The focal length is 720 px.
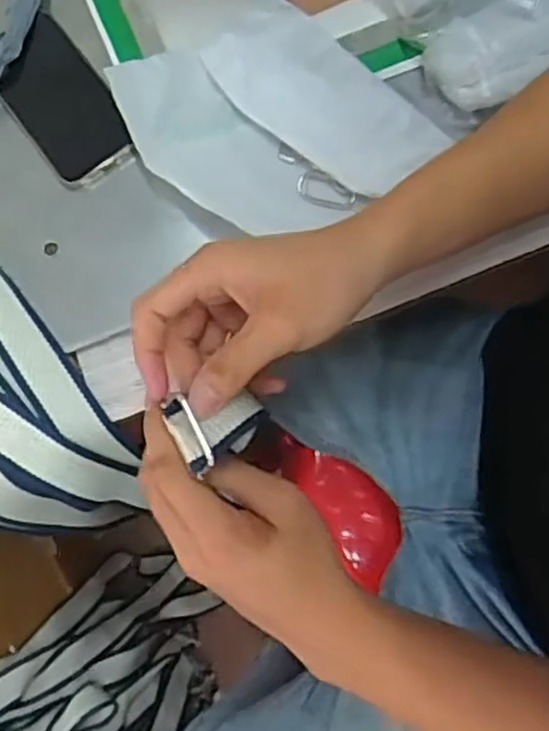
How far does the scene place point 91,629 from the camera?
88.3 centimetres

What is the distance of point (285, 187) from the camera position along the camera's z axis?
0.525 meters

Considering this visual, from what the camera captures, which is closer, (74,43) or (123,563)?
(74,43)

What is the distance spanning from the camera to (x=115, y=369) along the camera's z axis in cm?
51.2

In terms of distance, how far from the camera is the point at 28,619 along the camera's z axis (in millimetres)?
1074

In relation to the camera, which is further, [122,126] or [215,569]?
[122,126]

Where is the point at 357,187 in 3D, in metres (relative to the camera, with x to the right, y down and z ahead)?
(0.060, -0.129, 0.510)

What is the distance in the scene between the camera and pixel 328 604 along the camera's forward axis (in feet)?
1.362

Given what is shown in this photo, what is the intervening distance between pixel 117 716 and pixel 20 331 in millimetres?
514

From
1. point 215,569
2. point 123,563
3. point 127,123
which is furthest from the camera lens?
point 123,563

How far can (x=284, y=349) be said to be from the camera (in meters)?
0.386

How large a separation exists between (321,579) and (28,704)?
51.2cm

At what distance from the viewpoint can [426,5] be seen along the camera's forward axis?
524 mm

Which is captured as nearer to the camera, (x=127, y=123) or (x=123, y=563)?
(x=127, y=123)

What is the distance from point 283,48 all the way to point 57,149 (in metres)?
0.188

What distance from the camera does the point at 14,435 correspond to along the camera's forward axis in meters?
0.483

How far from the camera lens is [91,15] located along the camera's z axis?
1.812ft

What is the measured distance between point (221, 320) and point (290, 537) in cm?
13.1

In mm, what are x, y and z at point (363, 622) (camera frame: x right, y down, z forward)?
(50, 142, 421)

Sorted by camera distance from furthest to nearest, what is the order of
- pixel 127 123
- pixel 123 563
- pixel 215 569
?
pixel 123 563 > pixel 127 123 > pixel 215 569

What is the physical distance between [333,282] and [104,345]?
0.657 feet

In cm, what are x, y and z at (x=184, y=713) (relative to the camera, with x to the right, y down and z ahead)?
(-10.8, 41.1, 90.0)

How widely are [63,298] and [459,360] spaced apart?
1.058 feet
